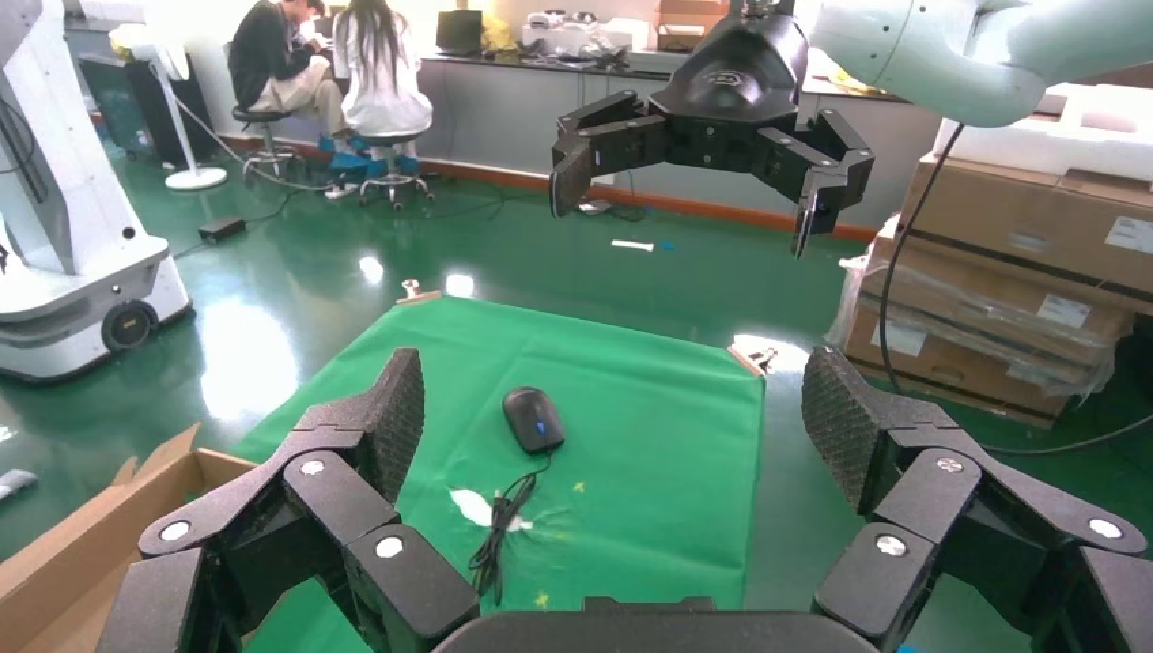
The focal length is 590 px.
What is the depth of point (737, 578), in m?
0.60
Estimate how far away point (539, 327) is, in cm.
97.6
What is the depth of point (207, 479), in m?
0.67
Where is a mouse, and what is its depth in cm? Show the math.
Location: (532, 416)
Endpoints: (512, 429), (557, 410)
Apparent span = √((557 - 512)² + (429 - 410)²) = 49 px
True span ≈ 6.2 cm
Depth = focal length · true span / apparent span = 590 · 6.2 / 49 = 74.7 cm
